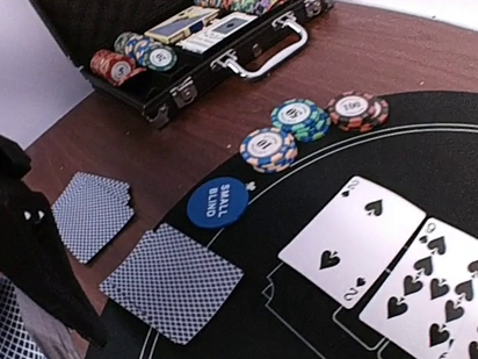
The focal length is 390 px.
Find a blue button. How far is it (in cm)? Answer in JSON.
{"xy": [219, 202], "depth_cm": 29.6}
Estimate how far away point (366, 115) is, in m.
0.283
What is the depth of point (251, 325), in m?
0.232
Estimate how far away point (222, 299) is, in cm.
24.9
